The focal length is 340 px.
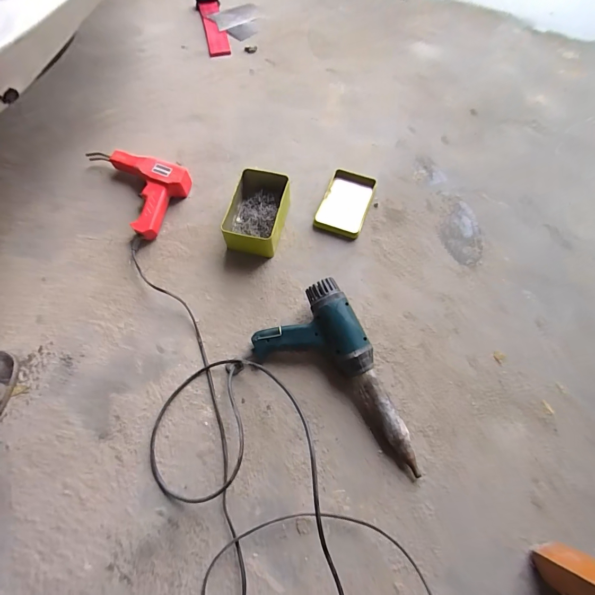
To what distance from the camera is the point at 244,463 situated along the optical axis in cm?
47.3

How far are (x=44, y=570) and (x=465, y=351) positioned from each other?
25.86 inches

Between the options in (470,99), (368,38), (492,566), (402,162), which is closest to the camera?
(492,566)

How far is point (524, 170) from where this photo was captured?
69.4 cm

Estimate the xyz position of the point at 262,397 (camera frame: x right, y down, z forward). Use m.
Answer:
(-0.054, 0.153, 0.510)

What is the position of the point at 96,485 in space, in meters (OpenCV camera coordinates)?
(-0.278, 0.260, 0.463)

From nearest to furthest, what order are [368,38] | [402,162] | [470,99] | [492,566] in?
[492,566] → [402,162] → [470,99] → [368,38]

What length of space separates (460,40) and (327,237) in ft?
2.265

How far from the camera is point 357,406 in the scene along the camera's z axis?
506 mm

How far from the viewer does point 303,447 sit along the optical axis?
1.571 feet

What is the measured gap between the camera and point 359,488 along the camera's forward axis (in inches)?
18.12

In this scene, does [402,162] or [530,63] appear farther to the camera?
[530,63]

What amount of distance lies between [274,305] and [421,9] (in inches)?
36.77

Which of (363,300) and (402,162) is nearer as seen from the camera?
(363,300)

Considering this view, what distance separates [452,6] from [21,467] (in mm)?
1379

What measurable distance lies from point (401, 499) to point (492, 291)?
1.202ft

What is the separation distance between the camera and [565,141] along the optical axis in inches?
28.43

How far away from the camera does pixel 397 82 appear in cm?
78.2

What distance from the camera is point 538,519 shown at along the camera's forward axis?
44.5cm

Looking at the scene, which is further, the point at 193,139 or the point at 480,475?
the point at 193,139

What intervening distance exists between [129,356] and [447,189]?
661mm

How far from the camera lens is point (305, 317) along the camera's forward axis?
560 mm

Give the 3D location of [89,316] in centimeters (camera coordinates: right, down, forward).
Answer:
(-35.0, 3.2, 56.5)
